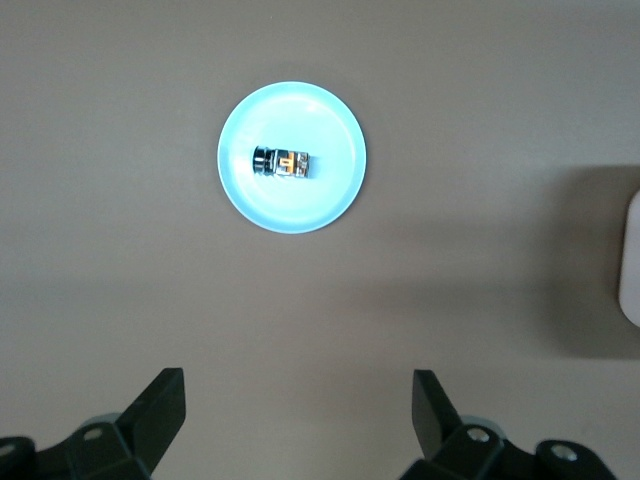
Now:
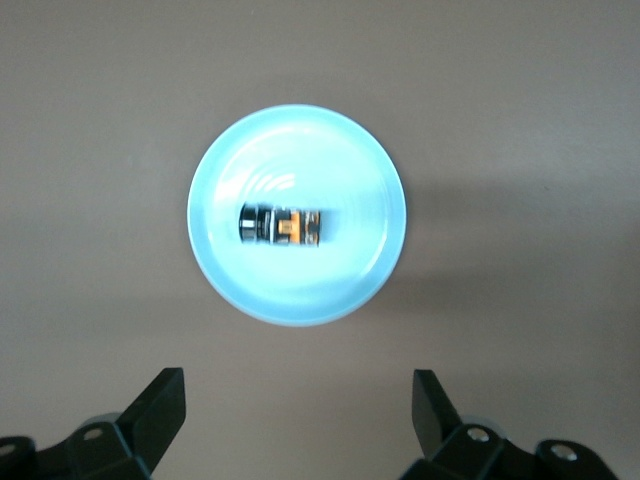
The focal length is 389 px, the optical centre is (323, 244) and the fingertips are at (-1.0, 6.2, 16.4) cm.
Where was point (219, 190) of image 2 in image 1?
[240, 138]
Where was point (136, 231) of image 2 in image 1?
[180, 164]
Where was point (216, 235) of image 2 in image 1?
[236, 168]
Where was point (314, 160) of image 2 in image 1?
[306, 121]
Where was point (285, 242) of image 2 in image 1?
[283, 173]
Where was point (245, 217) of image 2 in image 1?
[257, 155]
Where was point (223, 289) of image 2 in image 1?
[239, 205]
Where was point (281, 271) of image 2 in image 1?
[279, 196]
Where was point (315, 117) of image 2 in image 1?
[309, 91]
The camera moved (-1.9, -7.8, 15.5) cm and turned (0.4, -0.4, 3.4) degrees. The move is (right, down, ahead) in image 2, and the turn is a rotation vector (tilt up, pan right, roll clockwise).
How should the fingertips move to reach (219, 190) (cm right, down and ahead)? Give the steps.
Match in image 1: (240, 138)
Lens distortion: small
Without the rotation = (240, 138) rotated by (-0.4, 0.4, -3.4) degrees = (237, 146)
Shift in y = 146 - 190 = -44 px
Pixels from centre = 146 - 244 = -98 px
Depth = (focal length · move down - pixels from centre · move ahead) / shift = (389 · (-7.8) - (-98) · 15.5) / (-44) = (-3034.2 - (-1519)) / (-44) = -1515.2 / (-44) = 34.4 cm
Right of the camera = (x - centre x) · depth / focal length = (219 - 323) · 34.4 / 389 = -9.2 cm
Down from the camera = (y - centre y) · depth / focal length = (190 - 244) · 34.4 / 389 = -4.8 cm
Offset = (right, down, depth) - fingertips = (-9.2, -4.8, 34.4) - (-1.0, 6.2, 16.4) = (-8.2, -11.0, 18.0) cm
Is that point where the fingertips would close? no
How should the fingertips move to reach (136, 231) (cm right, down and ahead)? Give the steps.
Match in image 1: (180, 164)
Lens distortion: small
Without the rotation = (180, 164) rotated by (-0.4, 0.4, -3.4) degrees = (179, 176)
Shift in y = 176 - 231 = -55 px
Pixels from centre = 176 - 244 = -68 px
Depth = (focal length · move down - pixels from centre · move ahead) / shift = (389 · (-7.8) - (-68) · 15.5) / (-55) = (-3034.2 - (-1054)) / (-55) = -1980.2 / (-55) = 36.0 cm
Right of the camera = (x - centre x) · depth / focal length = (136 - 323) · 36.0 / 389 = -17.3 cm
Down from the camera = (y - centre y) · depth / focal length = (231 - 244) · 36.0 / 389 = -1.2 cm
Offset = (right, down, depth) - fingertips = (-17.3, -1.2, 36.0) - (-1.0, 6.2, 16.4) = (-16.3, -7.4, 19.6) cm
Is that point where the fingertips would close? no
